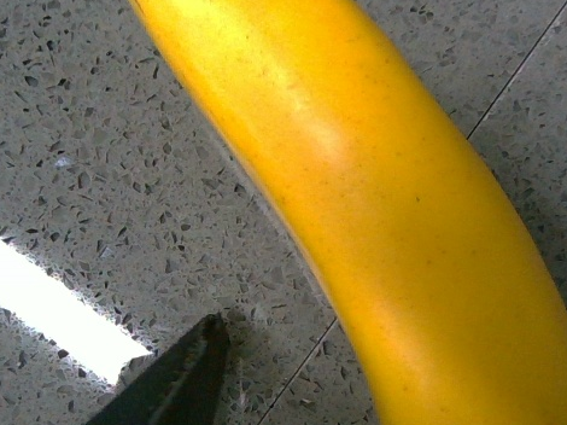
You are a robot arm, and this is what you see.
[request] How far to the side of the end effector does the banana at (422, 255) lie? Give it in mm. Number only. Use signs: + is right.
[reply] +5
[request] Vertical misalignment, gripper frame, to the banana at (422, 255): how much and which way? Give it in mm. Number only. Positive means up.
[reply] +29
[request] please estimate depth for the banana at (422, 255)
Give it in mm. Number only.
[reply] 72
